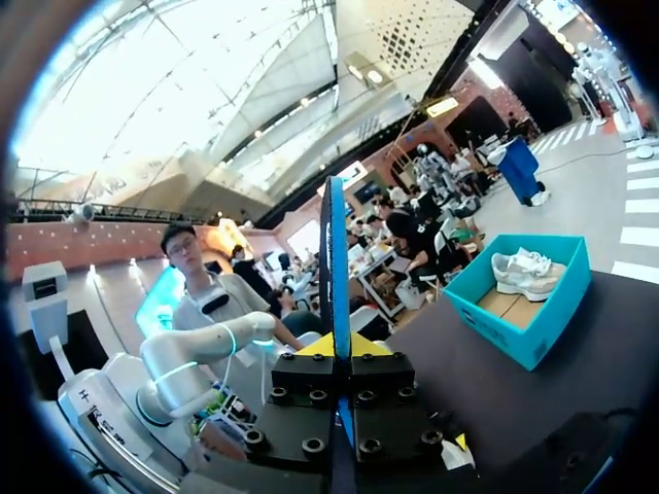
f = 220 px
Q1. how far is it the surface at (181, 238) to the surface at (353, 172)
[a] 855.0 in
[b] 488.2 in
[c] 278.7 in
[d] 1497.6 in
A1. c

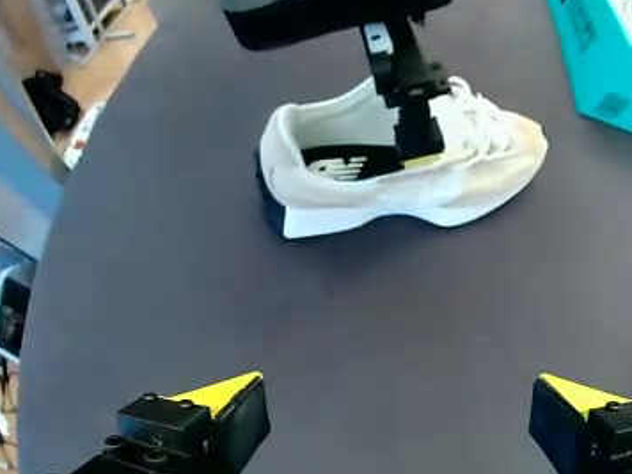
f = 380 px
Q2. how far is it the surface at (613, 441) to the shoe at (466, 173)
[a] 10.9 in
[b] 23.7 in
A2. a

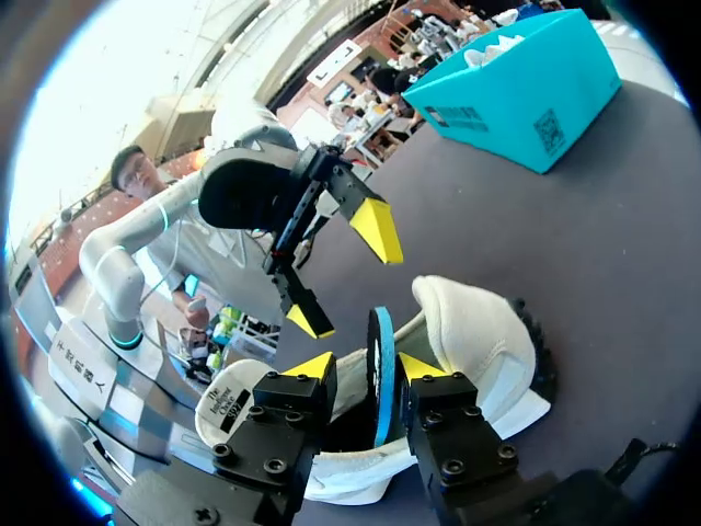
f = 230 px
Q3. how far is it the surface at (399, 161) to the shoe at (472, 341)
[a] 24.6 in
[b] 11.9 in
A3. a

